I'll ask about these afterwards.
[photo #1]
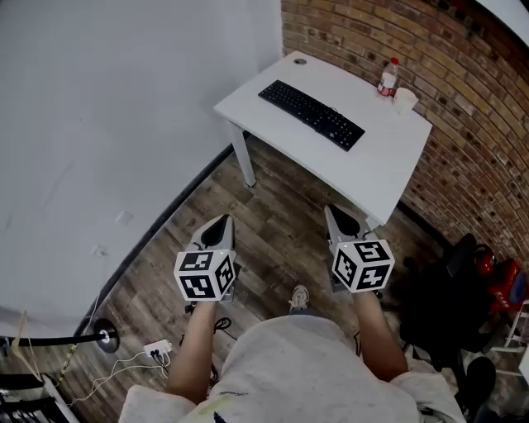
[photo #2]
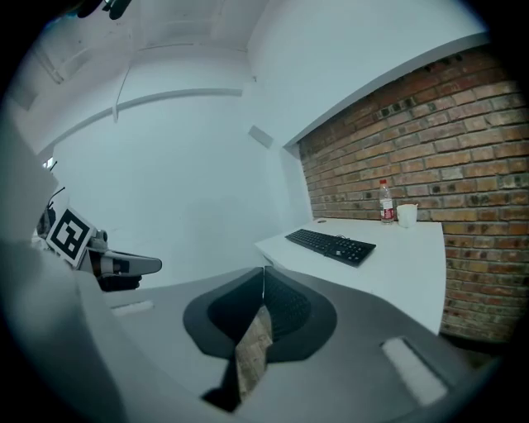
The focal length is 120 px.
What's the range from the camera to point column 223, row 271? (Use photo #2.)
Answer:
91.4 centimeters
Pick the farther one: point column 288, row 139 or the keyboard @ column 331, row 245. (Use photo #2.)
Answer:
point column 288, row 139
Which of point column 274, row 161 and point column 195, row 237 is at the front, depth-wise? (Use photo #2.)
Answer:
point column 195, row 237
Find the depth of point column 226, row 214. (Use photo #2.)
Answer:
94.1 centimeters
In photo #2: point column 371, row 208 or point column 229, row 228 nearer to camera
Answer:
point column 371, row 208
